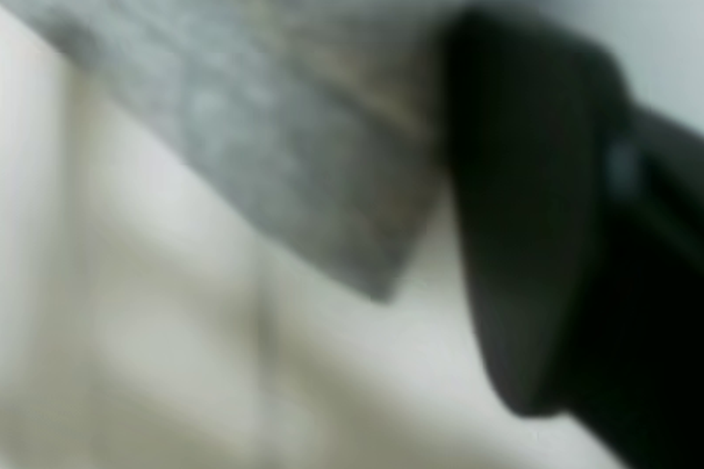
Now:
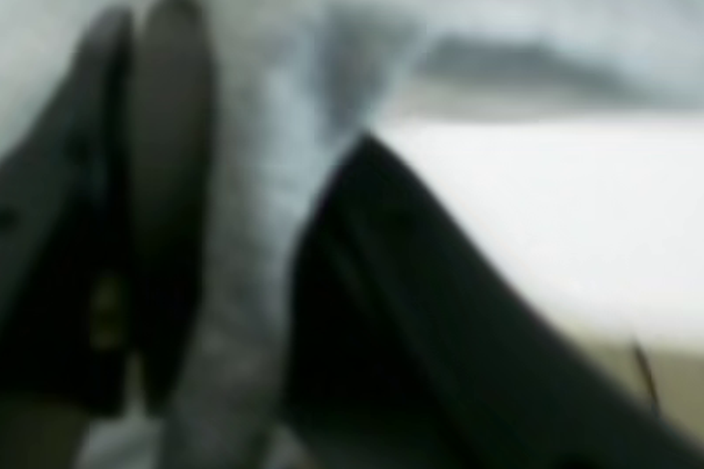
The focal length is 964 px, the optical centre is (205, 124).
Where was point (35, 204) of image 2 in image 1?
on the gripper
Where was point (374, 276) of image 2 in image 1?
on the gripper
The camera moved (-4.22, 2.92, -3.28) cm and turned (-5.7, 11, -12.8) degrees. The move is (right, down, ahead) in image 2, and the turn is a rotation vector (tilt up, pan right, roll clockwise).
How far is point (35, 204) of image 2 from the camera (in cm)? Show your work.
Match in image 1: it moves with the camera, so can't triangulate
Estimated depth ≈ 8.5 cm
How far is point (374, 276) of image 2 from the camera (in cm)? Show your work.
Match in image 1: it moves with the camera, so can't triangulate
Estimated depth ≈ 7.7 cm
